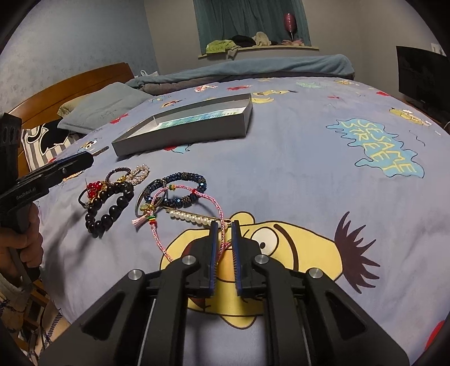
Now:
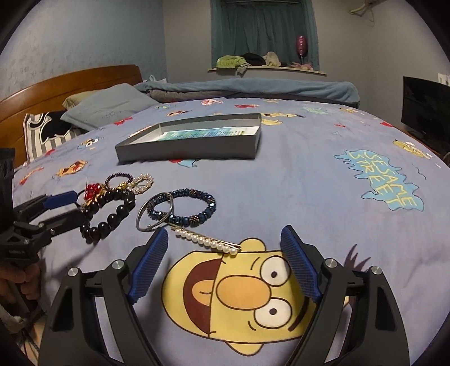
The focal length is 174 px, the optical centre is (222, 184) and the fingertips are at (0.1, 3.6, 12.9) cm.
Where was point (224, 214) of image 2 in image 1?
[215, 192]
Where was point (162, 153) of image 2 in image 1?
[157, 143]
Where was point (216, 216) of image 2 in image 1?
[208, 194]
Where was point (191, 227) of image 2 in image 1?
[184, 208]
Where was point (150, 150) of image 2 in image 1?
[145, 142]
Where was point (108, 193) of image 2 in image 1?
[108, 188]
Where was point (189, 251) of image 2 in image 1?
[183, 230]
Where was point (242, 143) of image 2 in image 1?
[232, 123]
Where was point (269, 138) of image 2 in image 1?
[260, 116]
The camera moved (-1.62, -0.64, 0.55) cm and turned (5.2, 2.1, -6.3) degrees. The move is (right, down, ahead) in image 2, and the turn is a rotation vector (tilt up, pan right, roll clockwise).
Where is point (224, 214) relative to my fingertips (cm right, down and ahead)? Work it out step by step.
Match in image 1: (215, 192)
Lens distortion: small
With the camera's turn undone = (215, 192) rotated by (-5.2, -2.1, 6.3) degrees = (207, 207)
Parallax in x = 207 - 224 = -17 px
Pixels from centre = 207 - 222 = -15 px
Depth = (focal length * move right - pixels from centre * move ahead) / parallax = (174 * (-1.62) - (-15) * 0.55) / (-17) = (-281.88 - (-8.25)) / (-17) = -273.63 / (-17) = 16.1 cm
Right of the camera = (x - centre x) * depth / focal length = (224 - 222) * 16.1 / 174 = 0.2 cm
Down from the camera = (y - centre y) * depth / focal length = (214 - 184) * 16.1 / 174 = 2.8 cm
From the fingertips = (right, down, depth) - fingertips = (0.2, 2.8, 16.1) - (0.1, 3.6, 12.9) = (0.1, -0.8, 3.2) cm
Between the fingers? no
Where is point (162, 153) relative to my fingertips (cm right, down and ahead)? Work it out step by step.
Match in image 1: (157, 143)
Lens distortion: small
With the camera's turn undone = (157, 143) rotated by (-5.2, -2.1, 6.3) degrees = (155, 152)
Parallax in x = 155 - 162 = -7 px, too small to triangulate
Depth by eye ≈ 28.6 cm
Right of the camera ≈ -10.5 cm
Down from the camera ≈ -5.5 cm
From the fingertips = (right, down, depth) - fingertips = (-10.5, -5.5, 28.6) - (0.1, 3.6, 12.9) = (-10.6, -9.1, 15.7) cm
Between the fingers? no
